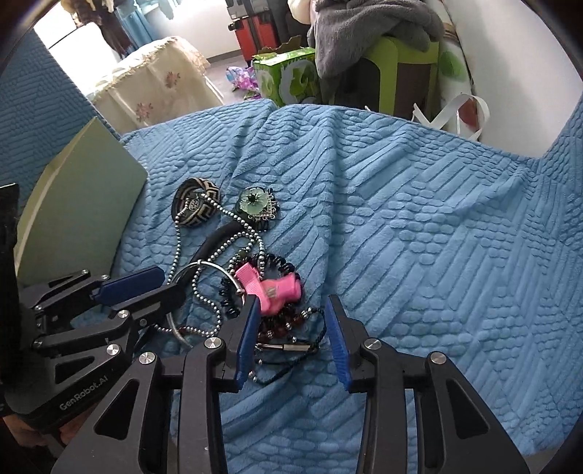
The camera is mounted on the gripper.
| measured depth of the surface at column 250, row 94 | 1.000 metres |
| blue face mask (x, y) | Not in view |
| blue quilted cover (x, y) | column 419, row 226 |
